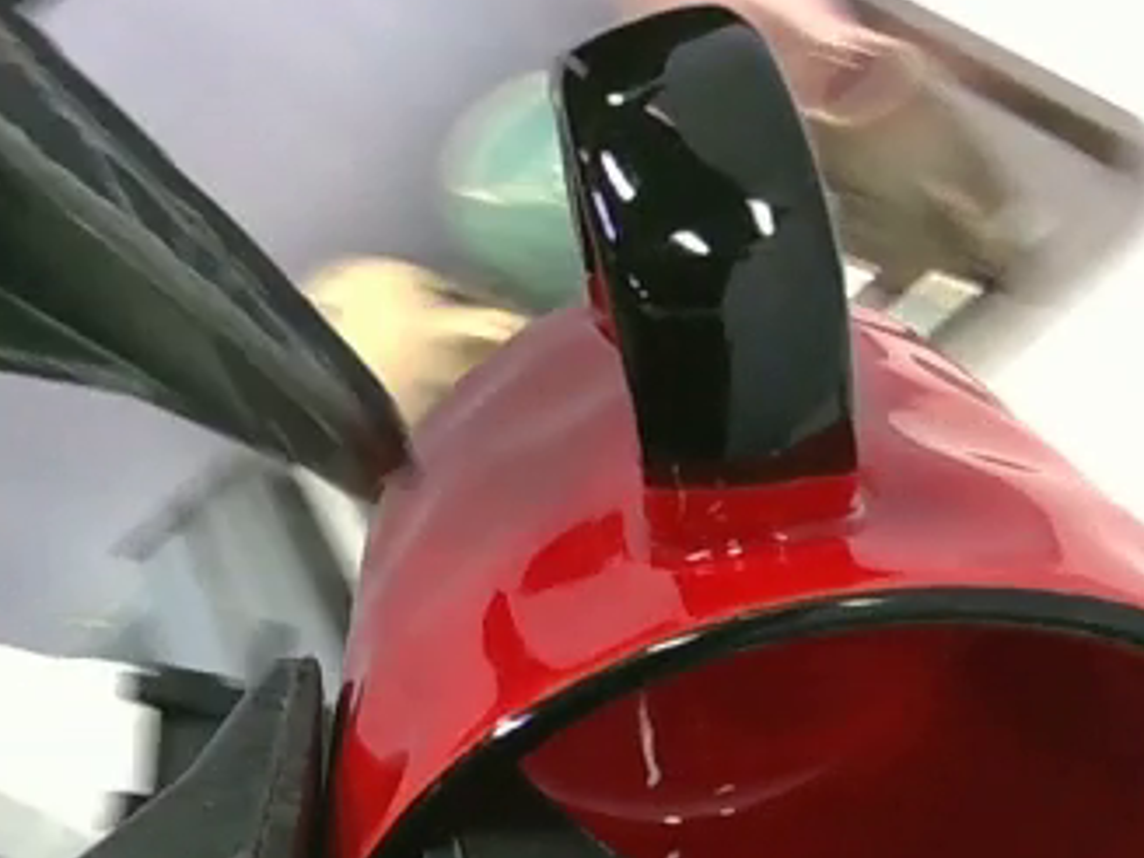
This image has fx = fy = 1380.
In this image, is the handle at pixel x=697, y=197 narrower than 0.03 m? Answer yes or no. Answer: yes
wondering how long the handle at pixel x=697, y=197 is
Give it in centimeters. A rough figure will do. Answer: 3 cm
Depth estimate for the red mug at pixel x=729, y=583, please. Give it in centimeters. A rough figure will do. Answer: 9 cm
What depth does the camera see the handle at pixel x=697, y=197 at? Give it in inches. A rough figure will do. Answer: 3 in
